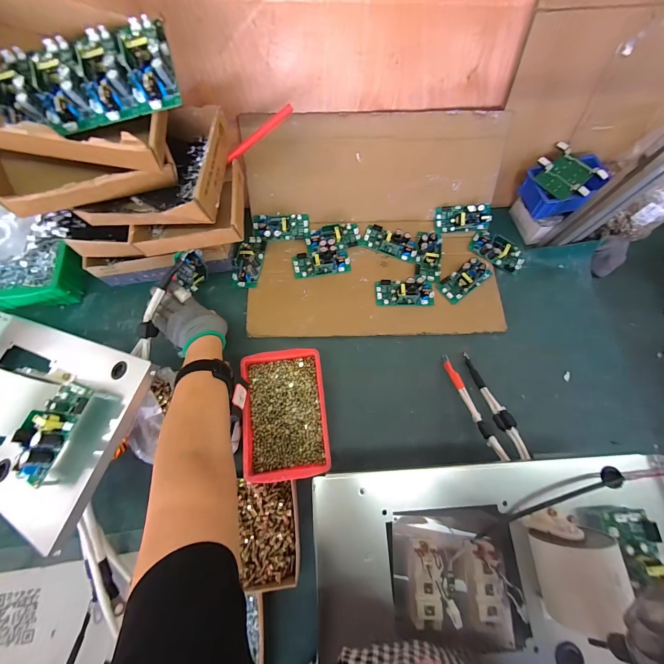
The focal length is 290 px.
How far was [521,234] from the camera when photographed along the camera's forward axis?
656 millimetres

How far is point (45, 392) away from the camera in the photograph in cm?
39.9

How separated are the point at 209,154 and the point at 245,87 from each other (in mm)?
212

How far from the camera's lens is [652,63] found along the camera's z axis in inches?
20.31

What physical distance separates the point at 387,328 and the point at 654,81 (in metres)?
0.661

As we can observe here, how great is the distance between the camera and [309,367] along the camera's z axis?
50.8cm

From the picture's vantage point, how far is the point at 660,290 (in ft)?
2.082

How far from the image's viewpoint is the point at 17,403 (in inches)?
15.05

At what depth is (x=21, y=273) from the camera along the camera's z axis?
1.736ft

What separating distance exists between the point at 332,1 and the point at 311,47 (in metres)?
0.063

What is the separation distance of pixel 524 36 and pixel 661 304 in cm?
59.2

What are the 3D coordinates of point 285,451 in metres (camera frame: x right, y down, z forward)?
(-0.076, 0.194, 0.477)

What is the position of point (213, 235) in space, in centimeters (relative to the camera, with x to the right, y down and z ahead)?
(-18.3, -15.0, 45.6)

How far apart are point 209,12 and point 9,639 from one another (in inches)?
38.17

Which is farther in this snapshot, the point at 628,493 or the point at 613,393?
the point at 613,393

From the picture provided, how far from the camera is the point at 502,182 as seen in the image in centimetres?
62.2

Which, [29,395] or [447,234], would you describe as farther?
[447,234]

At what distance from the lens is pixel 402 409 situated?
56.1cm

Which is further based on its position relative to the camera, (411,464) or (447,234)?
(447,234)

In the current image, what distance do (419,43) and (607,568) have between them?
2.441 ft

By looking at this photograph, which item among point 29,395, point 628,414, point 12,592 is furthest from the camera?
point 628,414

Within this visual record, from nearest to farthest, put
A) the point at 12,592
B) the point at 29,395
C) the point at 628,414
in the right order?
1. the point at 29,395
2. the point at 12,592
3. the point at 628,414

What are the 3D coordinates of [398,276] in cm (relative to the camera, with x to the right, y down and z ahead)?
(13.9, -11.6, 61.6)
